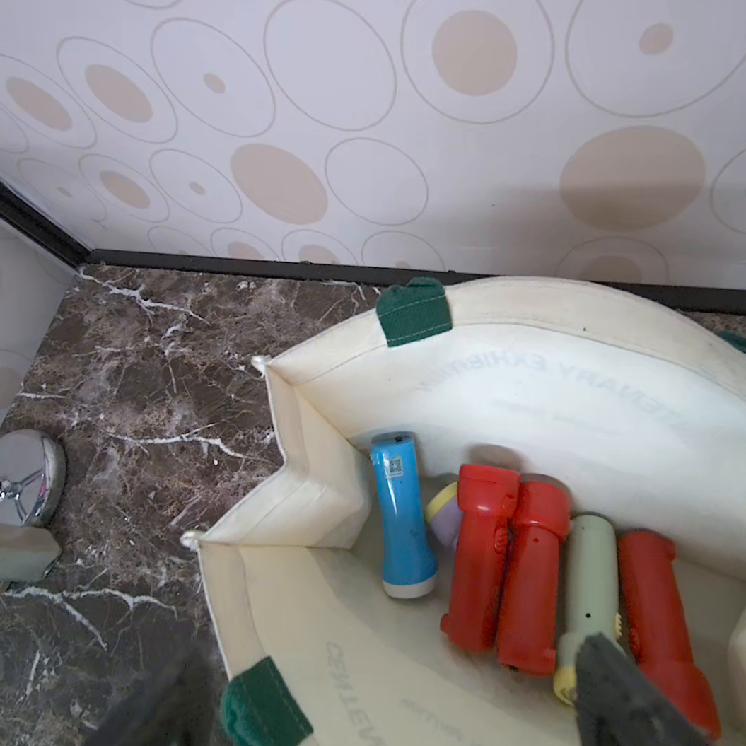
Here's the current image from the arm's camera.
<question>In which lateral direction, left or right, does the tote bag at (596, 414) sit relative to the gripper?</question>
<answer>It's right for the tote bag at (596, 414).</answer>
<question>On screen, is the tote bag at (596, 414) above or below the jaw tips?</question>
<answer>In the picture, the tote bag at (596, 414) is above the jaw tips.</answer>
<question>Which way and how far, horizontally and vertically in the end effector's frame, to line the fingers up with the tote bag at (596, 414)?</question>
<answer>The gripper should go 12.1 centimeters to the right and 4.9 centimeters down.</answer>
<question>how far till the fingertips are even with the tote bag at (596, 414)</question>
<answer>18.8 centimeters.</answer>
